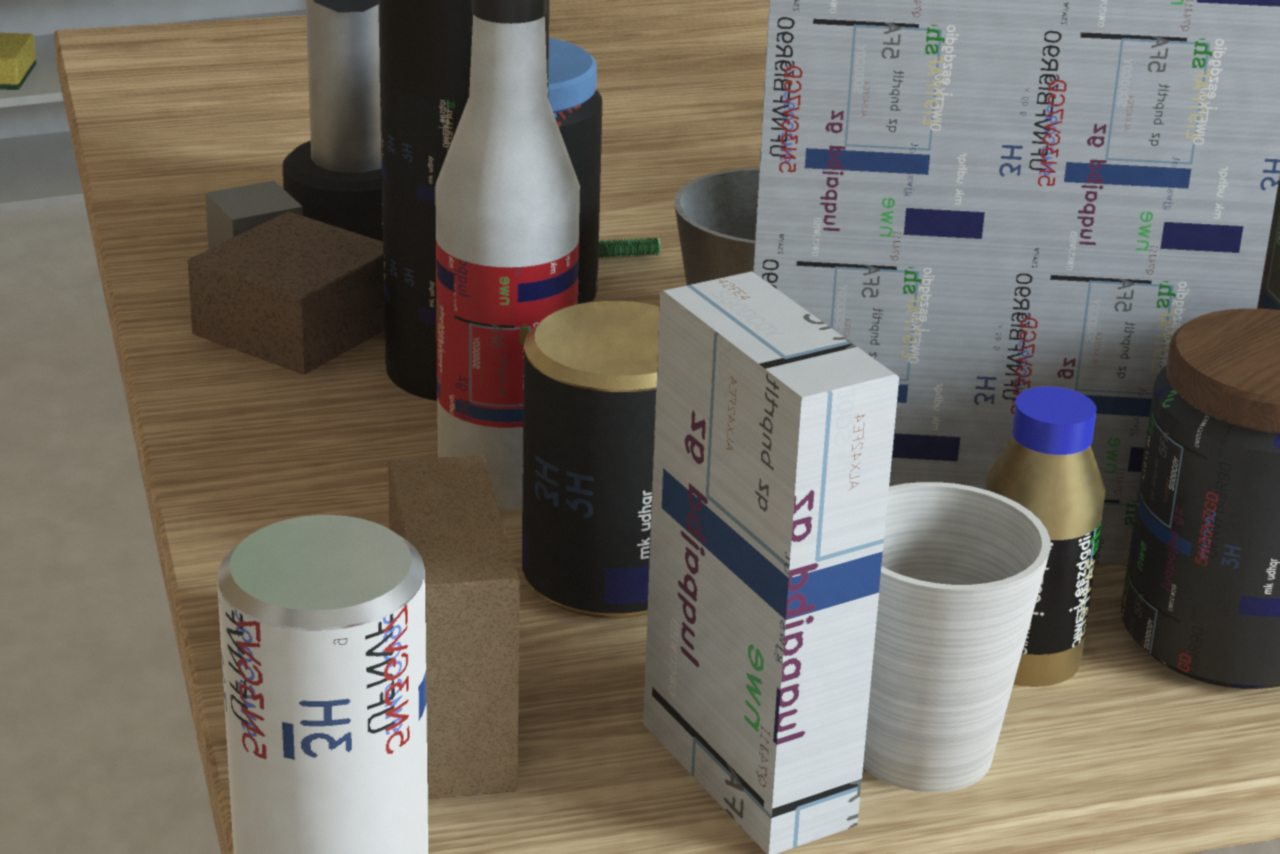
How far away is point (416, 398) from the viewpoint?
113.8 cm

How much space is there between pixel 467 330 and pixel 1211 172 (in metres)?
0.308

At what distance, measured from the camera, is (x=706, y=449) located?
0.823 m

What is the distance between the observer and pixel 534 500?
967 mm

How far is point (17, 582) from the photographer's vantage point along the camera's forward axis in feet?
7.160

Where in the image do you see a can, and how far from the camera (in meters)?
[590,456], 0.939 meters

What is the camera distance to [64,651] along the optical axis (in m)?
2.089

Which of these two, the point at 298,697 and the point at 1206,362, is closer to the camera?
the point at 298,697

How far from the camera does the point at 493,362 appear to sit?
1.017 metres

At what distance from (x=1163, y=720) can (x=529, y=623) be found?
0.250 m

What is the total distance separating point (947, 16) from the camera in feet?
3.005

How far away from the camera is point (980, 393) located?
991 mm

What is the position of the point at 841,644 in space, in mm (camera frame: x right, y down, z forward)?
(68, 73, 819)

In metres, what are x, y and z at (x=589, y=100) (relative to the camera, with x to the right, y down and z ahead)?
(-0.024, -0.158, 1.174)

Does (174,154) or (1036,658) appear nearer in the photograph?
(1036,658)

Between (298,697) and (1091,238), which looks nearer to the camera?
(298,697)

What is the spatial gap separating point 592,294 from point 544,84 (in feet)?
0.810

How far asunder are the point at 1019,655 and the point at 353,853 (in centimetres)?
24.7

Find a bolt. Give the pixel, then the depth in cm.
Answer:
[629, 247], 127.3 cm
